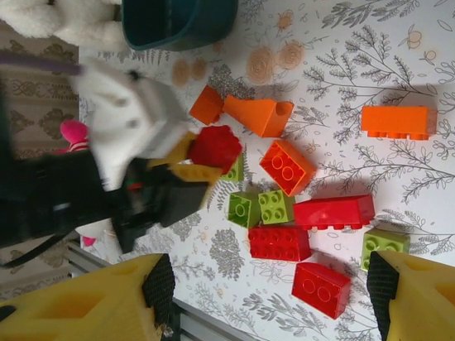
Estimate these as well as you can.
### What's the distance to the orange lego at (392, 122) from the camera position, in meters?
Estimated at 0.236 m.

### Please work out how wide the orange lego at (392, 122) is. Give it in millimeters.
My estimate is 23 mm.

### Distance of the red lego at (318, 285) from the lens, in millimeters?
Its depth is about 288 mm.

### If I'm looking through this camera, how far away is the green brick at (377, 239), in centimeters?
Roughly 25.7 cm.

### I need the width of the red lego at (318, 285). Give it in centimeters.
Looks like 3.6 cm.

